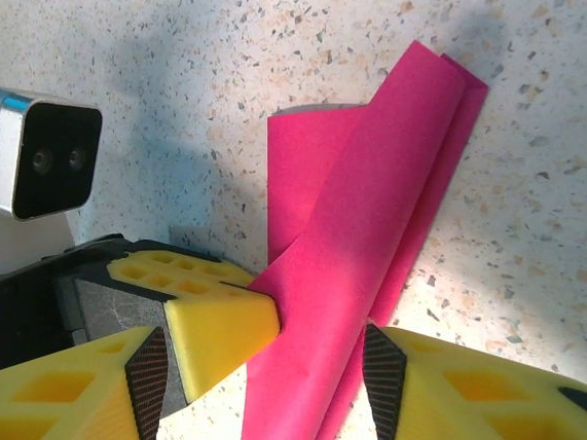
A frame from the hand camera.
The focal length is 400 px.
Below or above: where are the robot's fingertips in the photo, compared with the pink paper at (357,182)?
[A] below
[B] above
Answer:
A
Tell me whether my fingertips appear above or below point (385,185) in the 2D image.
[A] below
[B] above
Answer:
A
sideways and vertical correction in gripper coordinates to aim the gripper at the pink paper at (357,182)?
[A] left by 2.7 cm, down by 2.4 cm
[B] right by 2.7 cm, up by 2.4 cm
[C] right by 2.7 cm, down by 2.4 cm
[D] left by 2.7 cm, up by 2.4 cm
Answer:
B
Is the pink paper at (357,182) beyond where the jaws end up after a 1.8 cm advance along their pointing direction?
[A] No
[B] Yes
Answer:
B
